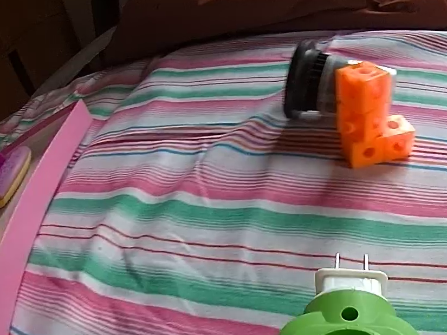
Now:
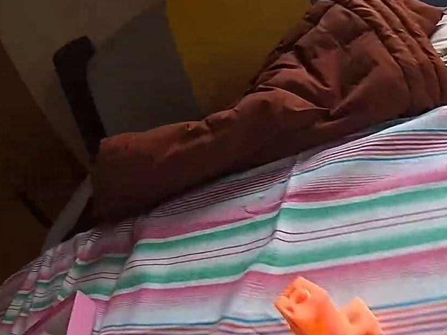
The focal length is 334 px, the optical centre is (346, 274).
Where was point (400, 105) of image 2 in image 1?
[442, 20]
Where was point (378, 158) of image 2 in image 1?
[418, 46]
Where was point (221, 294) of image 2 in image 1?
[247, 106]
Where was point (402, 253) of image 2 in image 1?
[436, 107]
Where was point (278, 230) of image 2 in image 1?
hidden
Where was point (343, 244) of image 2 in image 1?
hidden
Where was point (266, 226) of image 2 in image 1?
hidden
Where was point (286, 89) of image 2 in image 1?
out of view
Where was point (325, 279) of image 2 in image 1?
hidden
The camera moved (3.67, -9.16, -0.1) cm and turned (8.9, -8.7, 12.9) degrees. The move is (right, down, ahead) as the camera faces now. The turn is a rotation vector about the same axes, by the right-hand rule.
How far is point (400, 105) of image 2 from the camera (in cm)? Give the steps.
Same point in image 1: (442, 20)
Lens distortion: too large to triangulate
Depth by eye: about 32.8 cm
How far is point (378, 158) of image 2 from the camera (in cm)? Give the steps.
Same point in image 1: (418, 46)
Lens distortion: too large to triangulate
Depth by eye: about 29.2 cm
